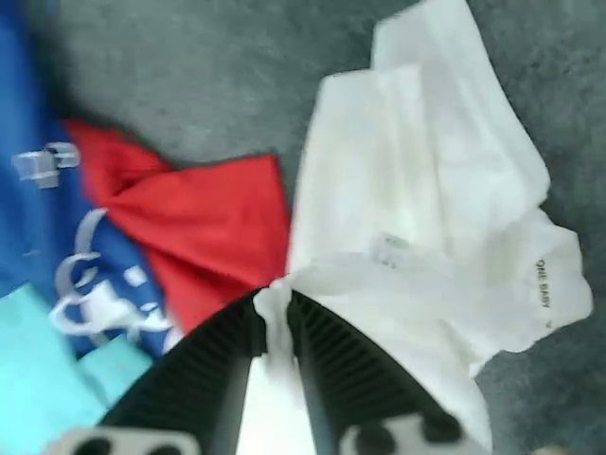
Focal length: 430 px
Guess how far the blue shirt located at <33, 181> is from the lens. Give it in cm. Its depth is about 21 centimeters.
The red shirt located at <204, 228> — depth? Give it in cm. The red shirt located at <204, 228> sits about 23 centimeters away.
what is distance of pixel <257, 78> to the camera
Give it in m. 0.22 meters or so.
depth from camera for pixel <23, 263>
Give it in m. 0.23 meters from the camera.
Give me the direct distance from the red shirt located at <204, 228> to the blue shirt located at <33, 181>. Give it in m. Approximately 0.08 meters.
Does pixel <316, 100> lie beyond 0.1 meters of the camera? yes
